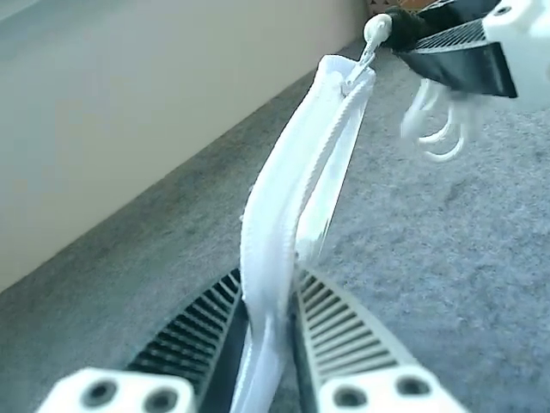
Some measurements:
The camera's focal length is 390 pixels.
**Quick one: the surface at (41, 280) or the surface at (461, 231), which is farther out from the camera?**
the surface at (41, 280)

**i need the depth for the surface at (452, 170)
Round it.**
0.37 meters

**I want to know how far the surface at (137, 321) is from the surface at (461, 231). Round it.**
0.30 meters

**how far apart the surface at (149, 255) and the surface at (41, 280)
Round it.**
0.15 meters

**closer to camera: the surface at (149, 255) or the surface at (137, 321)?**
the surface at (137, 321)

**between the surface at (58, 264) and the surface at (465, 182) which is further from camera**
the surface at (58, 264)

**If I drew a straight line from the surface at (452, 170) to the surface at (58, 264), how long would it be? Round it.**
0.46 meters

